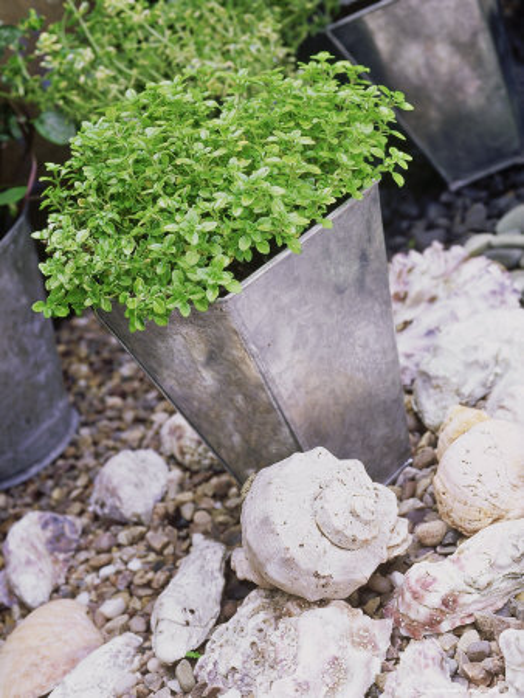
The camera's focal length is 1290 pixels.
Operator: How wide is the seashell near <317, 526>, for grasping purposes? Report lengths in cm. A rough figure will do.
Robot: Around 10 centimetres, I'd say.
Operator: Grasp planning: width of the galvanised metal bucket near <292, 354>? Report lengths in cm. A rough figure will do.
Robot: Approximately 15 centimetres.
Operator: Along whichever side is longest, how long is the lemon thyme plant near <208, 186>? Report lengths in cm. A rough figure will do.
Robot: Around 24 centimetres long.
